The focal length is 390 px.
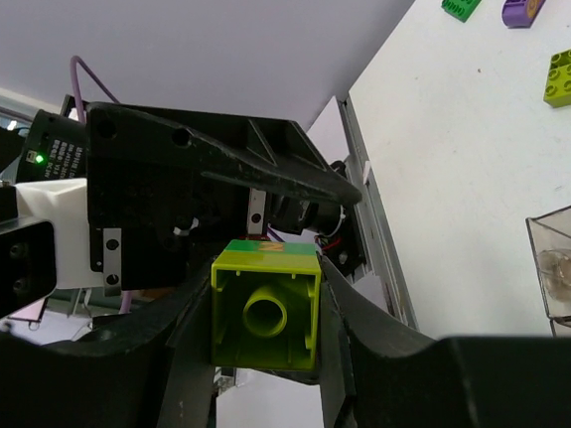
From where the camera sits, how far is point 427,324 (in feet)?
1.460

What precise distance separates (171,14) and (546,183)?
64.3cm

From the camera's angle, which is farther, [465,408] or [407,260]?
[407,260]

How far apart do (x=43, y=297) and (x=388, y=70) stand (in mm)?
633

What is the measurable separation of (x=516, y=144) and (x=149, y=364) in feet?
1.454

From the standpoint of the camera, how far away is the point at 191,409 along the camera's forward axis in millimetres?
90

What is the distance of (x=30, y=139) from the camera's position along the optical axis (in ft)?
0.769

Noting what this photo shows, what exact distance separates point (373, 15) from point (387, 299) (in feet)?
1.673

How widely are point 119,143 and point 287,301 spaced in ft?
0.361

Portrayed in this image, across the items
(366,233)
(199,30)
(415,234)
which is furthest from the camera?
(199,30)

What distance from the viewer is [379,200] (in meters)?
0.593

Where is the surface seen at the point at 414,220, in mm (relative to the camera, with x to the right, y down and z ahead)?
(171, 9, 513)

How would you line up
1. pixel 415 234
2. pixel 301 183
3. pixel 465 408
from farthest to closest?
1. pixel 415 234
2. pixel 301 183
3. pixel 465 408

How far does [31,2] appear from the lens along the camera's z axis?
666 mm

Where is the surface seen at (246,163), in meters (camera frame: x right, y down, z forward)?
(-0.016, -0.022, 0.166)

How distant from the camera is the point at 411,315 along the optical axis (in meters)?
0.471

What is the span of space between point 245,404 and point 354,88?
67.8cm

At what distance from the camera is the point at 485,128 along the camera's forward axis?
44.8cm

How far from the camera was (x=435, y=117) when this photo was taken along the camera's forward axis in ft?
1.740

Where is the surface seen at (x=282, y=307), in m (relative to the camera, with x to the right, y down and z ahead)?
(-0.001, 0.026, 0.109)

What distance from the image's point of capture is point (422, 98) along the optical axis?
566 mm

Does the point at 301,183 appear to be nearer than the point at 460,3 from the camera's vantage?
Yes

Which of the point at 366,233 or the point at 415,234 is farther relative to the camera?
the point at 366,233
